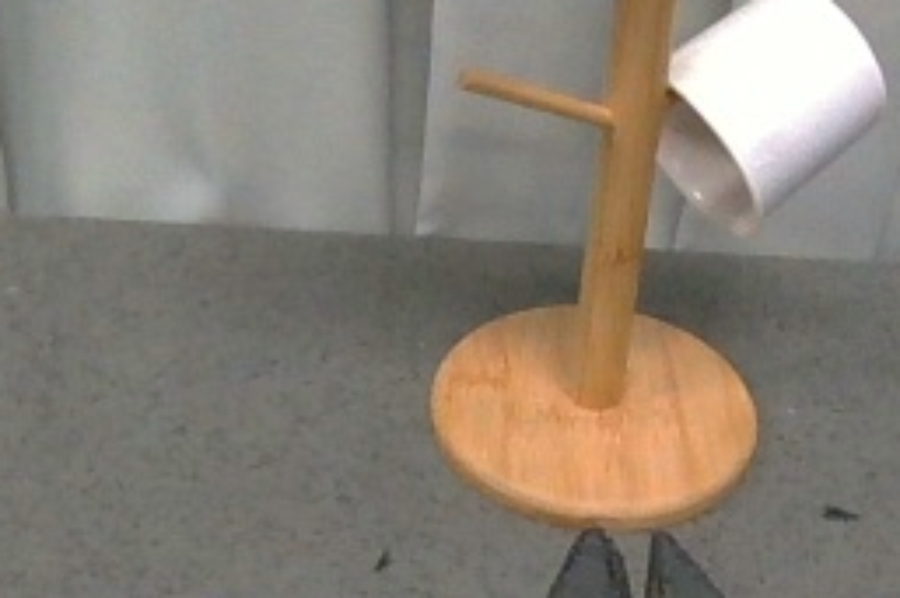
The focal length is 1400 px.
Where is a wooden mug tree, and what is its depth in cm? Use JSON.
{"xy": [586, 410], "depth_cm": 55.5}
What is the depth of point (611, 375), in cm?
54.8
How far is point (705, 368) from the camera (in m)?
0.584
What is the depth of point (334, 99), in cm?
63.7
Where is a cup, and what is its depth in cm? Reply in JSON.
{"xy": [779, 85], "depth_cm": 47.9}
